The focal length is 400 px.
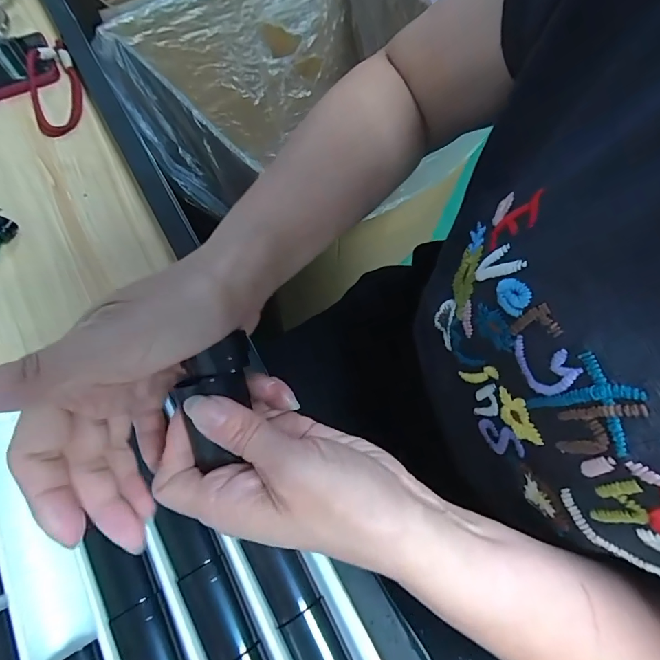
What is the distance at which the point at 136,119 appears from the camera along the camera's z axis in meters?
0.587

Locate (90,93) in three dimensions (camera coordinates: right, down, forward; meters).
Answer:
(-0.274, -0.271, 0.463)

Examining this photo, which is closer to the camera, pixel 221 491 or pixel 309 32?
pixel 221 491

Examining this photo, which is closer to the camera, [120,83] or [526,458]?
[526,458]

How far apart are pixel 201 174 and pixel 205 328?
0.466 m

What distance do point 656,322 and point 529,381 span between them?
6.6cm

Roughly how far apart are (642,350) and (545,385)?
0.155ft

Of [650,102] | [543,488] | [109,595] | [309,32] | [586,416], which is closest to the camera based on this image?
[650,102]

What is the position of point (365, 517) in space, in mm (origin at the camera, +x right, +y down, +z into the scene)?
(14, 77, 165)

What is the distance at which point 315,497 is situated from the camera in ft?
0.547

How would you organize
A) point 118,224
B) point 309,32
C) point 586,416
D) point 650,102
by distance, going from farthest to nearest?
1. point 309,32
2. point 118,224
3. point 586,416
4. point 650,102

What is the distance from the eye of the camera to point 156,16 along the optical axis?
0.603m

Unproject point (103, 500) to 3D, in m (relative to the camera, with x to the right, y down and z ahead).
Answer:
(-0.109, 0.082, 0.194)

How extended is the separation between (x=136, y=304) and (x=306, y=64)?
77.1 cm

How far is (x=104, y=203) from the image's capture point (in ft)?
1.346

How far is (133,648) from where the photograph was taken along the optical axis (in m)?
0.254

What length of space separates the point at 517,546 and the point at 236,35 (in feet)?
2.625

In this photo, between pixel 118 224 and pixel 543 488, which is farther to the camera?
pixel 118 224

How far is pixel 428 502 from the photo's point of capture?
0.195 metres

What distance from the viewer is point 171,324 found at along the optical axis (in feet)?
0.566

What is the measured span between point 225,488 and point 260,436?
0.029m

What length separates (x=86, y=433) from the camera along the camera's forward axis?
0.651 feet

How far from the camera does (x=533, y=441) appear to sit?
228 millimetres
